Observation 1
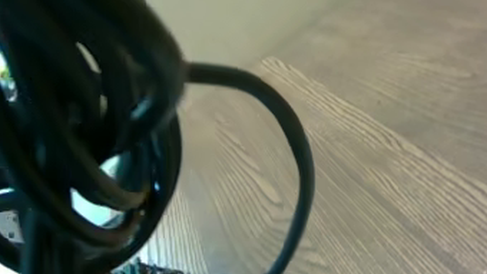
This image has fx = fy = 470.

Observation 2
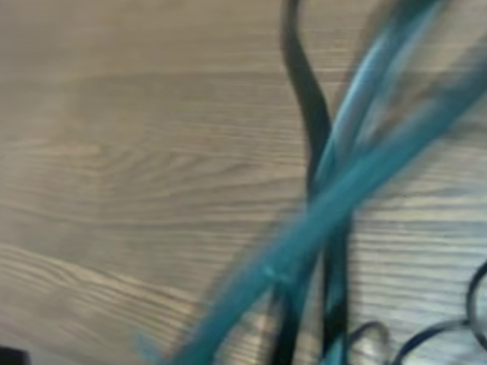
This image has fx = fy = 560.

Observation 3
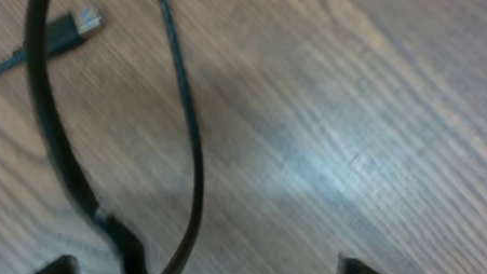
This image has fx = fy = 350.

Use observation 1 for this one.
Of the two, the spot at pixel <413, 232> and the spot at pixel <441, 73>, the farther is the spot at pixel <441, 73>.
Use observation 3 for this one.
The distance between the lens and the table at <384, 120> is 17.7 cm.
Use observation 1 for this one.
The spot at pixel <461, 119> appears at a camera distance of 53.6 cm.
